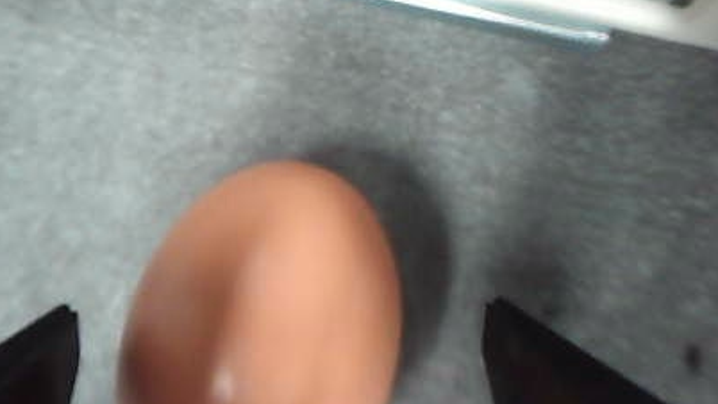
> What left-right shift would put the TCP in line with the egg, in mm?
4mm left
